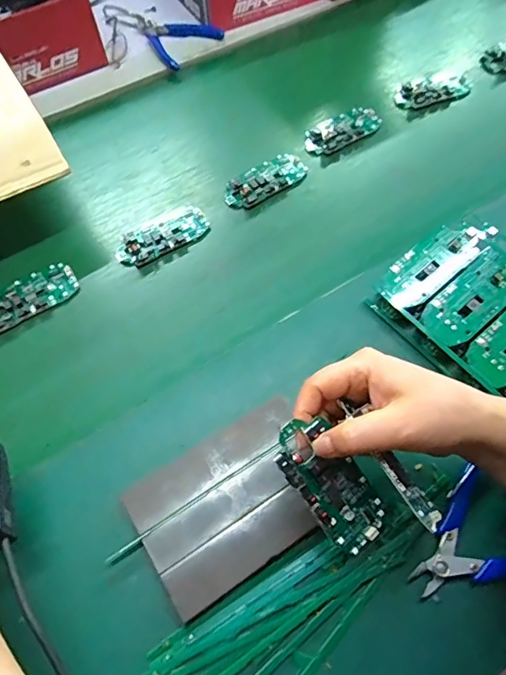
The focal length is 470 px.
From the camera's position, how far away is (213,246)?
1.628ft

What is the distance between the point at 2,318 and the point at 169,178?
0.776 feet

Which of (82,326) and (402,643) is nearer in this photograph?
(402,643)

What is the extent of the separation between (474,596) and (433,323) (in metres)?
0.206

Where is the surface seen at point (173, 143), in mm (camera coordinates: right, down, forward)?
(-95, -233, 572)

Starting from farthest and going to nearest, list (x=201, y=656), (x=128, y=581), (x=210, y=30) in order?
(x=210, y=30), (x=128, y=581), (x=201, y=656)

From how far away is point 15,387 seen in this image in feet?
1.359

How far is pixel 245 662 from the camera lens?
0.309 meters

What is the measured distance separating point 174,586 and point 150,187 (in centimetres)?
40.3

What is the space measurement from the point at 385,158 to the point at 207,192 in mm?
225

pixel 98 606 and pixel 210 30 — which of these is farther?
pixel 210 30

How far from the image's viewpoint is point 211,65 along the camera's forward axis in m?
0.644

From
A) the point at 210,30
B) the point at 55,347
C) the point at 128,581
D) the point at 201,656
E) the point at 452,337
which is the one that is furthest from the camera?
the point at 210,30

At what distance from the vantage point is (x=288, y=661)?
12.27 inches

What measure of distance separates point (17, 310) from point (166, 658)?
320mm

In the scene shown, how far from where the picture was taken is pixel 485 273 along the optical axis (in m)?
0.421

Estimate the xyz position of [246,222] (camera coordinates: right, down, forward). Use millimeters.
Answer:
(-7, -123, 509)

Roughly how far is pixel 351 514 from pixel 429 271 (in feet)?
0.756

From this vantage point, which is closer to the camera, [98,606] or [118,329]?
[98,606]

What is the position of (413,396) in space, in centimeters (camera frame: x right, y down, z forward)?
(9.9, 3.6, 29.3)

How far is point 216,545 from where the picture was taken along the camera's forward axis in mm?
339

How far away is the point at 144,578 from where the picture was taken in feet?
1.153

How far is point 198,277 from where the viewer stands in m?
0.479
